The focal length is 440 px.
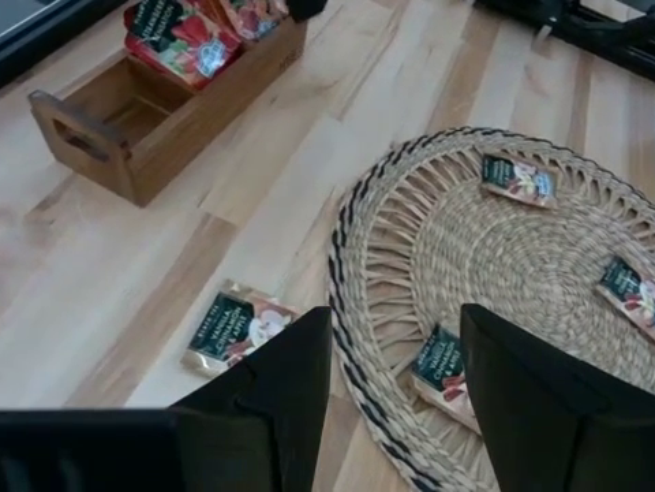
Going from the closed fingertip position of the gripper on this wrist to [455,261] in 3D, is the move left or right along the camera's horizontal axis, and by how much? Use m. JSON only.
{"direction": "right", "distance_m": 0.083}

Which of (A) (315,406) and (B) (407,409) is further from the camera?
(B) (407,409)

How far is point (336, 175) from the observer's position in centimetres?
36.8

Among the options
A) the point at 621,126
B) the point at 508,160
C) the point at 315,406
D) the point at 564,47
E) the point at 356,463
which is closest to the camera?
the point at 315,406

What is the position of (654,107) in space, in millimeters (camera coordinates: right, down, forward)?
(407, -173, 519)

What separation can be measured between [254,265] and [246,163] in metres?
0.09

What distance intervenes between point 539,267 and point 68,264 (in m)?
0.34

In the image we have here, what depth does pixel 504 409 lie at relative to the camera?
0.08 metres

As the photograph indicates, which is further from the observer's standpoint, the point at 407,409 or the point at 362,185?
the point at 362,185

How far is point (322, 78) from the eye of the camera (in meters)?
0.43

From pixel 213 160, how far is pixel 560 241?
0.980ft

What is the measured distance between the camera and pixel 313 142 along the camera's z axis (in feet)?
1.25

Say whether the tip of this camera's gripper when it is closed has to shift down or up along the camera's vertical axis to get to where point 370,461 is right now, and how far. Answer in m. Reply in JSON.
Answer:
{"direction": "down", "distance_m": 0.108}

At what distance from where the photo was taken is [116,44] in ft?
1.31

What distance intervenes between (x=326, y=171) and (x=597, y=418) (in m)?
0.33

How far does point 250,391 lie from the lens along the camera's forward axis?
0.07 meters

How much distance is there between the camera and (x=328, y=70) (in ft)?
1.42

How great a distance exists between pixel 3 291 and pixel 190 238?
0.11 m

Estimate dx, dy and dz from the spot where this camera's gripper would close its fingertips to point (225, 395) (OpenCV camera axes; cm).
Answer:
(-3.3, 0.2, -4.4)

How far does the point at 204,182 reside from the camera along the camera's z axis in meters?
0.34

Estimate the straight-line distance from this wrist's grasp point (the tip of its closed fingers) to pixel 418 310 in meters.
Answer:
0.21

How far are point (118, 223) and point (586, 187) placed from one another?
409 mm

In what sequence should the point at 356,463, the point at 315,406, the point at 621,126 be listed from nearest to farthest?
the point at 315,406 < the point at 356,463 < the point at 621,126

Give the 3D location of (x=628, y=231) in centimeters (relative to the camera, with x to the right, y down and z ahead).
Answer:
(28.3, -1.4, 39.4)

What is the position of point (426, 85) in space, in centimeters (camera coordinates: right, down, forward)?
(10.3, -16.6, 45.1)

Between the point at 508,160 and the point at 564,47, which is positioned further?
the point at 564,47

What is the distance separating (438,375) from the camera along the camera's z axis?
285 millimetres
